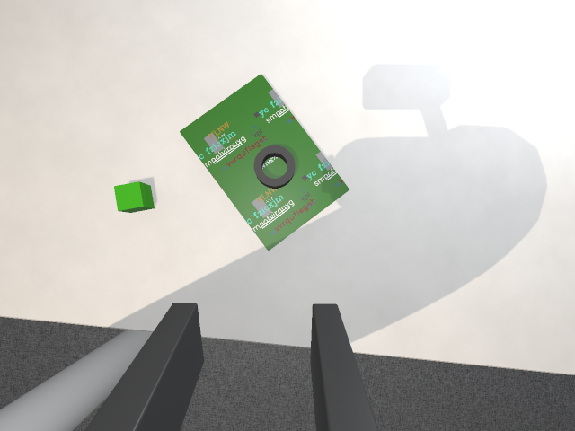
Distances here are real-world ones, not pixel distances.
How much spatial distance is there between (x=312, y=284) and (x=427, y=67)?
0.335m

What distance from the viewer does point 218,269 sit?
1.223 ft

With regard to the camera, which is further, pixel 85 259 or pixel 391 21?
pixel 391 21

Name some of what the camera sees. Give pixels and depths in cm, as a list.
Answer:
- book (237, 147): 37.1 cm
- block (134, 197): 34.5 cm

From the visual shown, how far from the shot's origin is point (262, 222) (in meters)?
0.367

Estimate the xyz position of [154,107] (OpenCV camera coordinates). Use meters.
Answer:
(-0.177, -0.145, 0.383)

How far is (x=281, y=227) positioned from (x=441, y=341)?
0.842 ft

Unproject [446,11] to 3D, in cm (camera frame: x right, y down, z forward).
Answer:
(22.3, -28.6, 40.1)

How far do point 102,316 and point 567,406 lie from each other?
4.703ft

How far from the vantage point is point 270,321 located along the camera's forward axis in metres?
0.370

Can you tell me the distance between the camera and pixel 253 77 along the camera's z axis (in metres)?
0.389

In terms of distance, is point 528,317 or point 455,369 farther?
point 455,369

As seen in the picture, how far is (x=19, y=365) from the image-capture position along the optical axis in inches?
36.97

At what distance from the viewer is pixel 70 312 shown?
365 millimetres

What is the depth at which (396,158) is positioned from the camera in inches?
15.24

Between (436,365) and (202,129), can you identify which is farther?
(436,365)

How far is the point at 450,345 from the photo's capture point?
14.74 inches

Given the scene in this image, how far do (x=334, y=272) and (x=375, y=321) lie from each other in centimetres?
8.3
